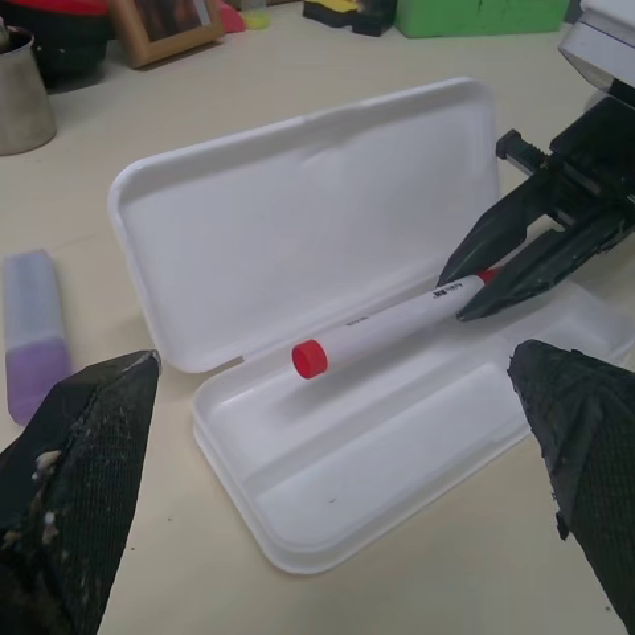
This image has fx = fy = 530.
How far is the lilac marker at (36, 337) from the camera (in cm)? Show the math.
Physical size ≈ 2.6 cm
Endpoints: (5, 339), (64, 336)
Size in pixels = √((64 − 5)² + (339 − 336)²) = 59 px
Distance from the camera = focal length × physical size / size in pixels = 530 × 2.6 / 59 = 23.4 cm
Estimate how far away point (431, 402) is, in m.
0.228
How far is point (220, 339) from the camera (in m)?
0.224
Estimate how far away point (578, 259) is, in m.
0.218
